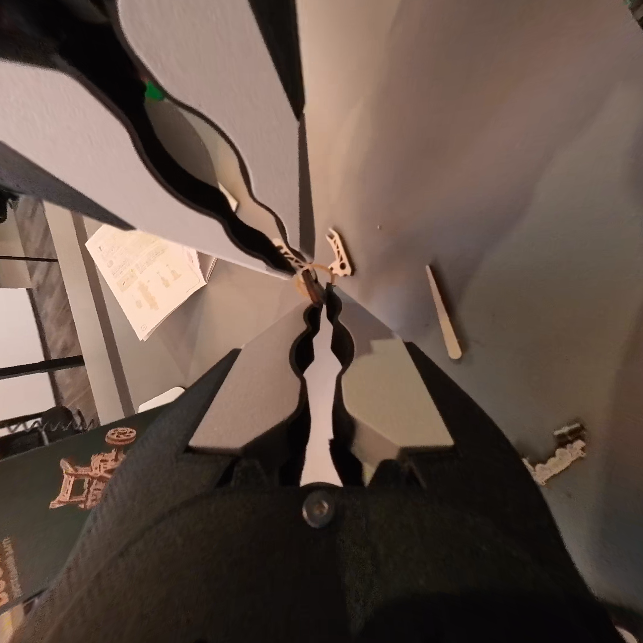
Is the distance from the camera to point column 301, row 195 smaller than the distance from the camera to point column 147, row 307? (Y/N)

Y

depth from camera for point column 95, row 338

484 mm

Is point column 290, row 414 less than 40 mm away from where the picture was taken? (Y/N)

N

Is distance camera to point column 485, row 310 smaller than 90 mm? (Y/N)

N

Of the two, point column 492, row 337 and point column 334, row 200, which one is farther back?

point column 334, row 200

Give an estimate of the distance between point column 485, row 310 and point column 301, row 195.

109 mm

distance point column 492, row 337 and point column 147, row 307

300 mm

